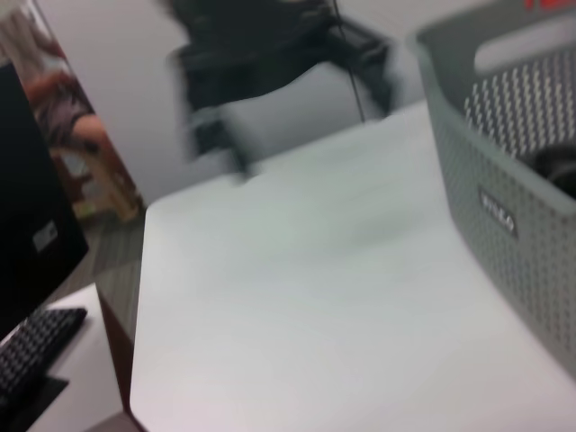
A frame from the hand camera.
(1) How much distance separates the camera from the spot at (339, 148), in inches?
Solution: Approx. 29.8 in
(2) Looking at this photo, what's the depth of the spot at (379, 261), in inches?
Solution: Approx. 20.9 in
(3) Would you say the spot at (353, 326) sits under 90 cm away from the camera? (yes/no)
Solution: Yes
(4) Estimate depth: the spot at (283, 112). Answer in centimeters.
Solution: Approx. 86.1 cm
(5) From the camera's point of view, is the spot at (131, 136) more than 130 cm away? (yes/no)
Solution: No
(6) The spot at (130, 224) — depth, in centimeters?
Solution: Approx. 223.0 cm
